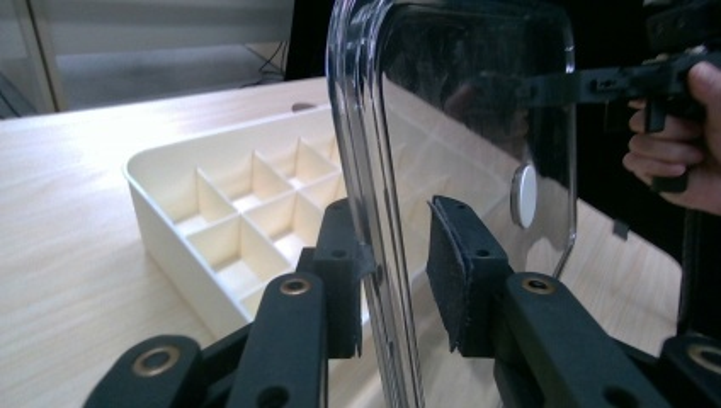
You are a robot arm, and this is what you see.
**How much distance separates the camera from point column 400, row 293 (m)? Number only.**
0.088

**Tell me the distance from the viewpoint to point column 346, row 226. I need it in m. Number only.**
0.090

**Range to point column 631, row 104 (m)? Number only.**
0.328

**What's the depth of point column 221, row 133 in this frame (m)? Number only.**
0.308

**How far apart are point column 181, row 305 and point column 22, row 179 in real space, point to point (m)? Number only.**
0.186

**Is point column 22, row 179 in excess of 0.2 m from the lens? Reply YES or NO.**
YES.

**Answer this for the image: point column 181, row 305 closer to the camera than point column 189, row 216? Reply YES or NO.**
YES.

